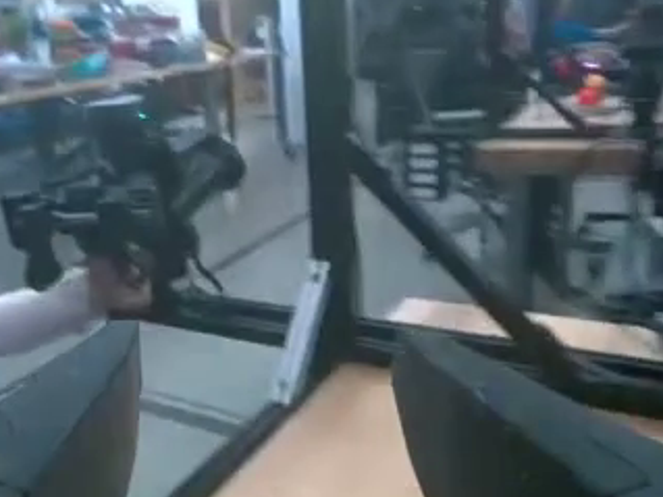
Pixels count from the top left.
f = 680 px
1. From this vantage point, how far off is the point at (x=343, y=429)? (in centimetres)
60.5 centimetres.
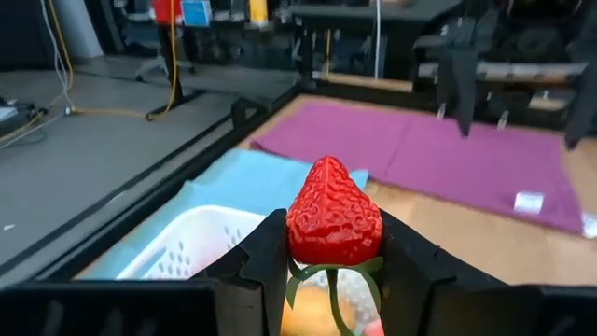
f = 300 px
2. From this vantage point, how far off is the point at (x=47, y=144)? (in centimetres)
235.1 centimetres.
